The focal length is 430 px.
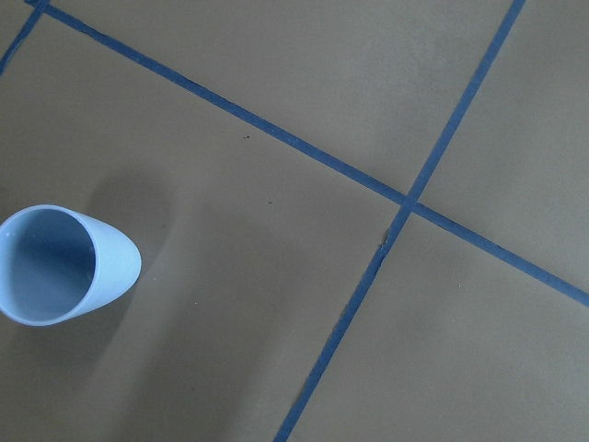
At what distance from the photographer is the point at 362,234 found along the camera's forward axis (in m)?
0.377

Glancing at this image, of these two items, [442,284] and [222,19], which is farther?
[222,19]

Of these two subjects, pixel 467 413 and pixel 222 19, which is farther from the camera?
pixel 222 19

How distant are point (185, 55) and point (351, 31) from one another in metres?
0.157

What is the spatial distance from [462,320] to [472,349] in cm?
2.5

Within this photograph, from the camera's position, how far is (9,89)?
399mm

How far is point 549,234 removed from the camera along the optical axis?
1.225 ft

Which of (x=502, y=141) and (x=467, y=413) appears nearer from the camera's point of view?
(x=467, y=413)

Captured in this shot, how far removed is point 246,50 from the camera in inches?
15.67

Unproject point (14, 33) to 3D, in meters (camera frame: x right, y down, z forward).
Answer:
(-0.269, -0.178, 0.405)

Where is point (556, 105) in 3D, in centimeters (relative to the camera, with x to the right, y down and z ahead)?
(23.7, -10.4, 38.5)

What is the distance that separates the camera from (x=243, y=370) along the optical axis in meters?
0.367

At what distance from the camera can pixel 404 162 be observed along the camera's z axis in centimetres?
38.3

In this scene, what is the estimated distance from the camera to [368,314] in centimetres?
37.0

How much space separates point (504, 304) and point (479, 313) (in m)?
0.023

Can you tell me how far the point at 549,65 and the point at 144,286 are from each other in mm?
418

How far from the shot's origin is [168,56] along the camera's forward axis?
39.9 cm

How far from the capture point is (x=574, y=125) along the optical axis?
0.383 metres

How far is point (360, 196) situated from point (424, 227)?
6.3 centimetres

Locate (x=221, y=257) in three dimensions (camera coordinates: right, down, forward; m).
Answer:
(-0.066, 0.034, 0.378)

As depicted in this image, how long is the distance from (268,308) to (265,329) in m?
0.017
